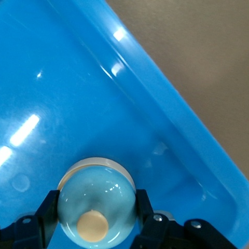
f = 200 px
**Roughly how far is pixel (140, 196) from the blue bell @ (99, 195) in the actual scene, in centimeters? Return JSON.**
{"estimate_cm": 3.0}

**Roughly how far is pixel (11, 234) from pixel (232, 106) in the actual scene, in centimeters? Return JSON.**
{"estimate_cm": 17.0}

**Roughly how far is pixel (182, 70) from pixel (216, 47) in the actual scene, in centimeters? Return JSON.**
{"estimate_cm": 3.0}

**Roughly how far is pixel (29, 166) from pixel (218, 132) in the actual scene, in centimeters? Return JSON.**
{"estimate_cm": 15.3}

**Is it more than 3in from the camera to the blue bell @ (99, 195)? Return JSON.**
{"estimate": true}

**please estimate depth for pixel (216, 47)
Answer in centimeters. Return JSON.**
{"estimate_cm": 15.2}

